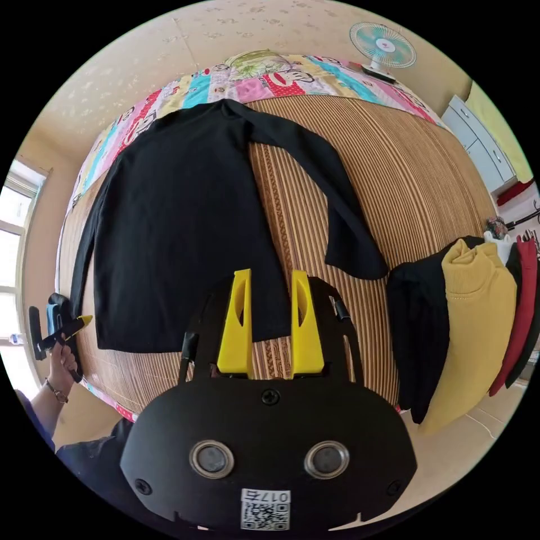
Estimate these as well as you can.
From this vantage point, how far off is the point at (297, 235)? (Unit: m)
0.258 m

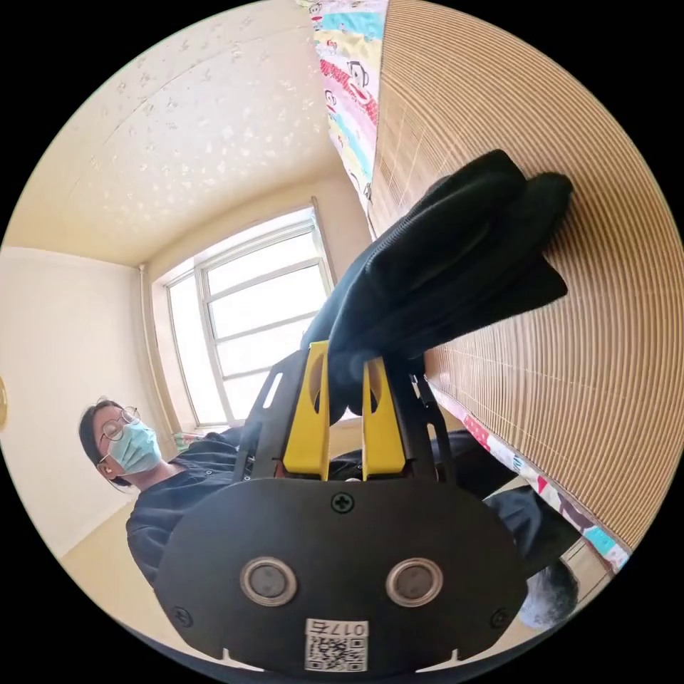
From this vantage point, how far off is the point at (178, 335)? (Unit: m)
2.063 m

